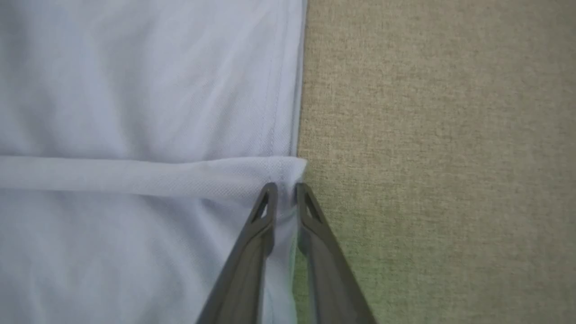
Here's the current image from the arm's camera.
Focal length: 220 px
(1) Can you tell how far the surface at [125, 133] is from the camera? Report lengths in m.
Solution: 0.116 m
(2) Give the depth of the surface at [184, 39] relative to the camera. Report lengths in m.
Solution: 0.131 m
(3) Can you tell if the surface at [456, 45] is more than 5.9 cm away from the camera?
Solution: yes
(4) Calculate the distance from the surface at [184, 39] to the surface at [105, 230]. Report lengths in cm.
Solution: 11.4 cm
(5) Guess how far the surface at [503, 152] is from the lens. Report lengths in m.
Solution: 0.123 m
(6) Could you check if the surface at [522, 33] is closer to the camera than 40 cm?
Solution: yes
